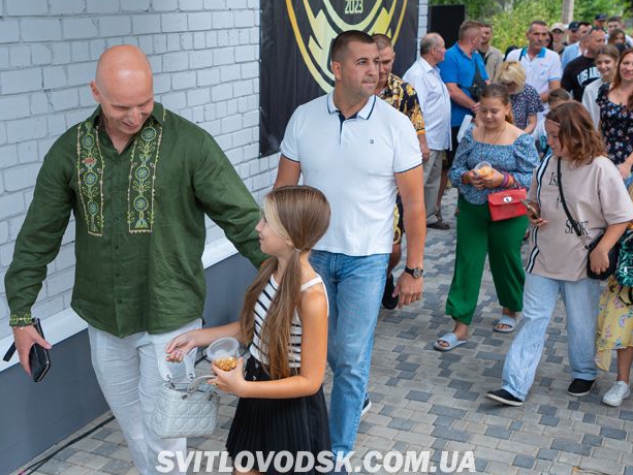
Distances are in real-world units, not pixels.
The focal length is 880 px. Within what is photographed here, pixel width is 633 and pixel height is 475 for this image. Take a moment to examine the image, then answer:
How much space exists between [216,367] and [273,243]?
0.46 metres

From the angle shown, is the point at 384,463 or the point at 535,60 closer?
the point at 384,463

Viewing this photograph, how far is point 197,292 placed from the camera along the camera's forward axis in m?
3.42

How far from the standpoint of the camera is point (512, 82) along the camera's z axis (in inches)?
315

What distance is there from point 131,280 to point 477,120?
3465mm

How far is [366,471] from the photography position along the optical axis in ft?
14.7

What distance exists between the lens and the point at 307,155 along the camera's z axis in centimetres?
420

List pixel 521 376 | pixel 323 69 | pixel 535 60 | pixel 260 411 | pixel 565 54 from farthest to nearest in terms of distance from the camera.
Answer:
pixel 565 54 > pixel 535 60 > pixel 323 69 > pixel 521 376 > pixel 260 411

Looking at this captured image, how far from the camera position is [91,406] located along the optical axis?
16.3 ft

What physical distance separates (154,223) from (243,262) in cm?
319

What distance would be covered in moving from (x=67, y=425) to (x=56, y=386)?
0.88 feet

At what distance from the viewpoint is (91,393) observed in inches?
194

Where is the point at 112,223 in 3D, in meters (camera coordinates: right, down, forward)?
(-0.76, -0.05, 3.27)

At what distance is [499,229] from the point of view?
19.8ft

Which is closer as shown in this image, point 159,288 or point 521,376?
point 159,288

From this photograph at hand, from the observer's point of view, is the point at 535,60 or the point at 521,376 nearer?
the point at 521,376

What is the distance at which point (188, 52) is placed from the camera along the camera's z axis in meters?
5.67

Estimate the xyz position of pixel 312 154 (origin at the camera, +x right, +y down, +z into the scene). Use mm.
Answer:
(-20, -392, 4173)

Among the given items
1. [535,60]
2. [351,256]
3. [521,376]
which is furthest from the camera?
[535,60]

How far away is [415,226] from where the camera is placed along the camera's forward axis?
4.18 m

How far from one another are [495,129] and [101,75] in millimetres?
3512

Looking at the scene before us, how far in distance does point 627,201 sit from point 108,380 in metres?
3.08

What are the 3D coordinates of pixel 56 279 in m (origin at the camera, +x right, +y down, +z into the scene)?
(-1.38, 0.22, 4.67)
